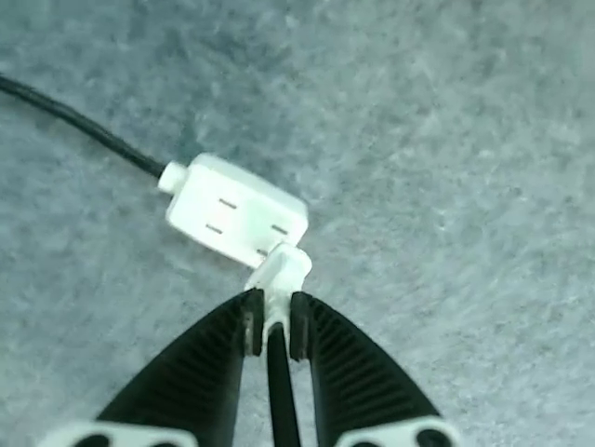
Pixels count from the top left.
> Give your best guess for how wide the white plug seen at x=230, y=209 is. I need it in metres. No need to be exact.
roughly 0.03 m
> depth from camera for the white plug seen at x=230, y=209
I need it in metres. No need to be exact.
roughly 0.15 m
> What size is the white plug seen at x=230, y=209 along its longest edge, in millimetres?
roughly 57 mm
